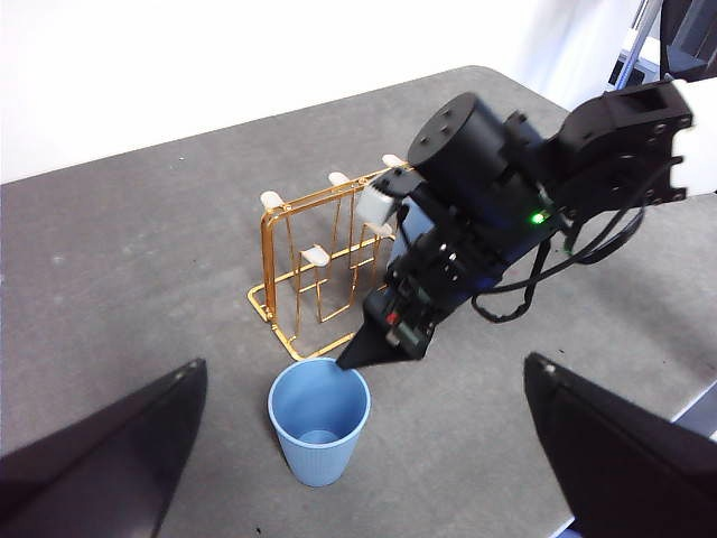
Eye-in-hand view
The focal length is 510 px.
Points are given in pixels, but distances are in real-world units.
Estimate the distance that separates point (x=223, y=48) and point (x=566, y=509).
around 77.9 cm
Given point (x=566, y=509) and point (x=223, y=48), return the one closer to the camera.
point (x=566, y=509)
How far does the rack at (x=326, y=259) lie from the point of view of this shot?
around 48.6 cm
